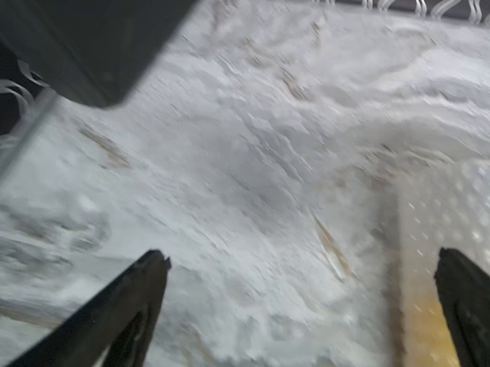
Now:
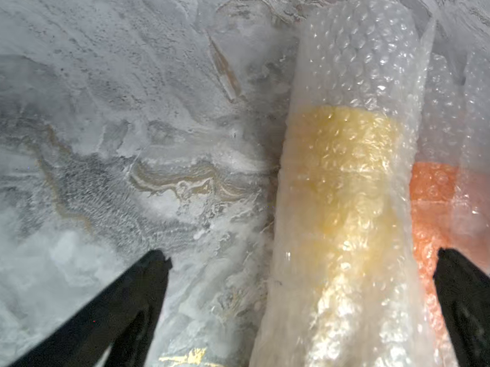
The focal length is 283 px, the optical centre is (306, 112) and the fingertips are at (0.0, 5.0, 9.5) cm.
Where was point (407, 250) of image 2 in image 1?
out of view
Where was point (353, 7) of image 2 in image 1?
[445, 175]
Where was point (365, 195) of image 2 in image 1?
out of view
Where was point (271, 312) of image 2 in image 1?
out of view
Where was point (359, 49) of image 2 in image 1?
[463, 224]
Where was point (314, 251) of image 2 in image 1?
out of view
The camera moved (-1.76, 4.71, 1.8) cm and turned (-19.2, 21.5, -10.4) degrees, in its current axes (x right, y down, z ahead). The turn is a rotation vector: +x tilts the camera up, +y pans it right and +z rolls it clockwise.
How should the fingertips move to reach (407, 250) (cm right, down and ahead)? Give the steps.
Same point in image 1: out of view, so can't triangulate
Depth ≈ 16.9 cm
Right of the camera ≈ 6.1 cm
Down from the camera ≈ 7.7 cm
Offset = (right, down, depth) - fingertips = (6.1, 7.7, 16.9) - (0.0, 5.0, 9.5) = (6.1, 2.7, 7.4) cm
Between the fingers? no
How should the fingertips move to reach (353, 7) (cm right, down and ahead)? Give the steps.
Same point in image 1: (445, 175)
Lens distortion: small, but non-square pixels can throw off triangulation
Depth ≈ 18.9 cm
Right of the camera ≈ 3.1 cm
Down from the camera ≈ -6.5 cm
Offset = (right, down, depth) - fingertips = (3.1, -6.5, 18.9) - (0.0, 5.0, 9.5) = (3.1, -11.5, 9.4) cm
Between the fingers? no
